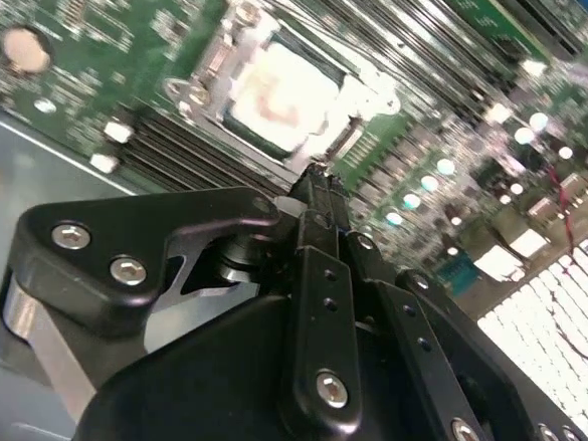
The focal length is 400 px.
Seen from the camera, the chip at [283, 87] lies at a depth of 19.0 centimetres.
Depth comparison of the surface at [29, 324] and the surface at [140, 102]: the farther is the surface at [140, 102].
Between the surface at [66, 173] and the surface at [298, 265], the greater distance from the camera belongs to the surface at [66, 173].
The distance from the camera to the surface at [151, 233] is 8.0 centimetres.
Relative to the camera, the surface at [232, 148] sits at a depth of 21.5 centimetres.
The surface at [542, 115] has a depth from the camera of 19.7 centimetres.
